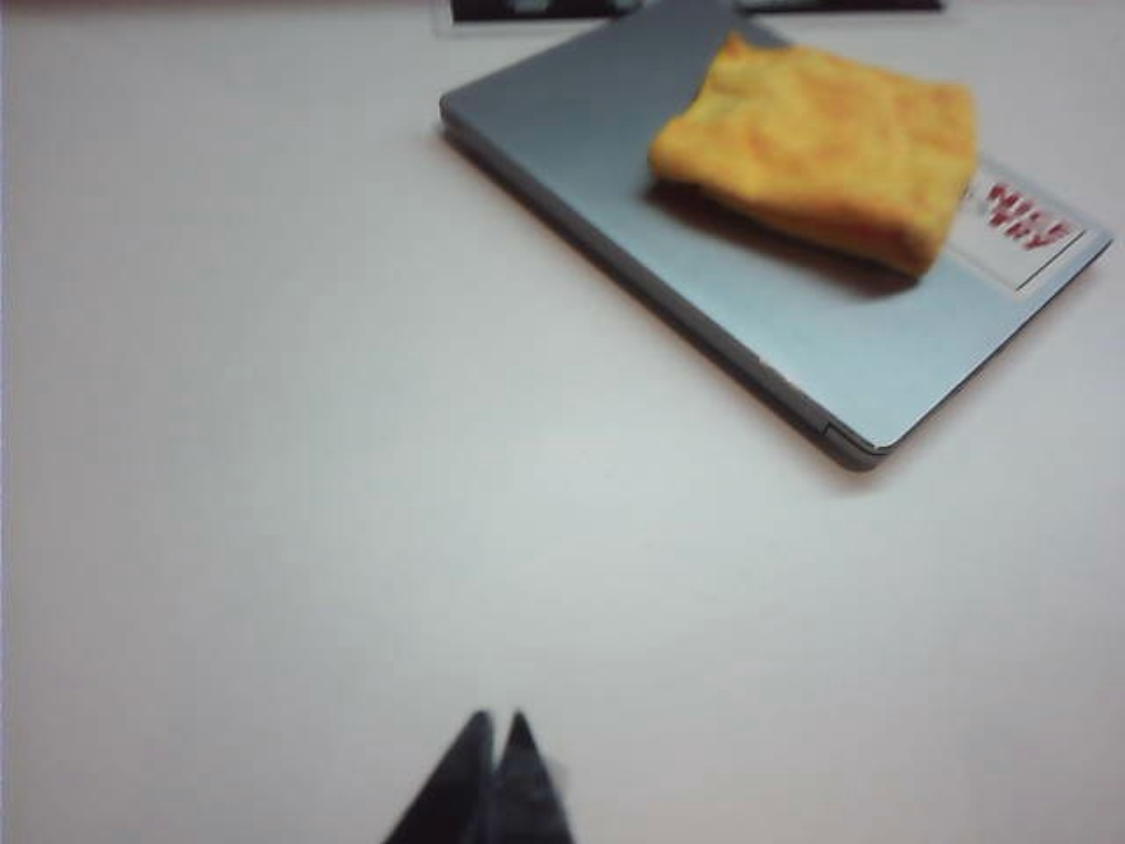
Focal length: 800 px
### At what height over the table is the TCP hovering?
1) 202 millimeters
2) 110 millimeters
1

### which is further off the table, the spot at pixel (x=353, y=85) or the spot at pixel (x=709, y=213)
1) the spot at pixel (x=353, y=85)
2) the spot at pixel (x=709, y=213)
2

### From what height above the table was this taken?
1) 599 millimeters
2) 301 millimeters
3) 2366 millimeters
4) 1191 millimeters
2

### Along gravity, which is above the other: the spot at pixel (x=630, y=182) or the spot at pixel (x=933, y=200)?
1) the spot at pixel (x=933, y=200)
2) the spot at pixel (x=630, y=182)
1

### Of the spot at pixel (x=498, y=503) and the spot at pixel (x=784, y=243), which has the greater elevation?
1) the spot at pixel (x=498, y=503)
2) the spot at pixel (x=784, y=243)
2

